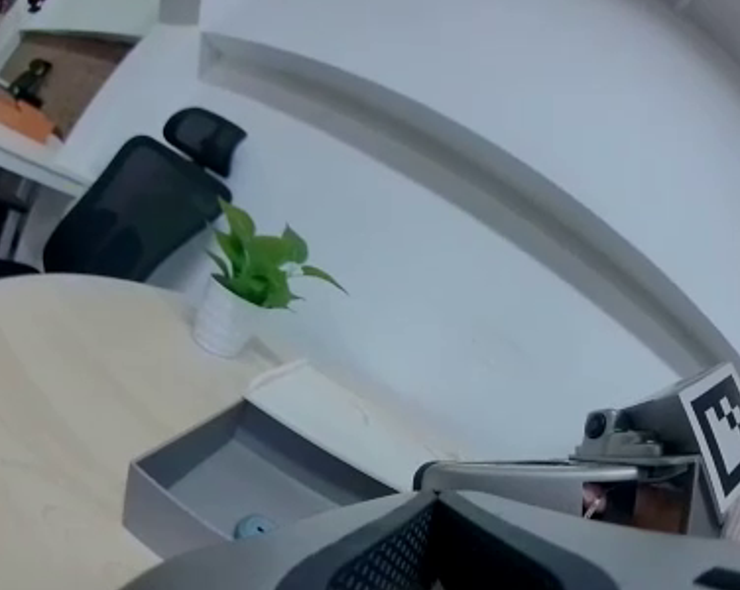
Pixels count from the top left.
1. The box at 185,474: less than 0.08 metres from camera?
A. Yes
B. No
B
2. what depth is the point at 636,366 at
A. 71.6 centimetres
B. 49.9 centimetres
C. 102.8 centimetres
A
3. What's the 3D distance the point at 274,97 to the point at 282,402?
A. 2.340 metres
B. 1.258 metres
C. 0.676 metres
B
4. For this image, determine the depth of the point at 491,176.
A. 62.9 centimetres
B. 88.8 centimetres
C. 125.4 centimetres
B
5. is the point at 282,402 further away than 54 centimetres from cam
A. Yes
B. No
B
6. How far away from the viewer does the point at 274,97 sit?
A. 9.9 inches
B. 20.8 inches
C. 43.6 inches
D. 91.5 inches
C
